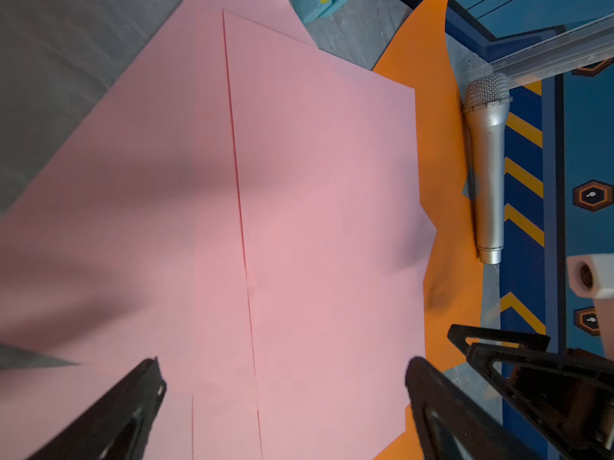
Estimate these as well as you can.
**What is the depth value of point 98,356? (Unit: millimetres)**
99

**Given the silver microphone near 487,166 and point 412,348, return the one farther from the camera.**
silver microphone near 487,166

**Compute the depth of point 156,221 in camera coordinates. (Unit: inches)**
4

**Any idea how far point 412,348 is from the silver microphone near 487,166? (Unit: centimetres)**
23

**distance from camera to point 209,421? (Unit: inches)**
5

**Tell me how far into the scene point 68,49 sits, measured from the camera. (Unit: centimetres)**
9

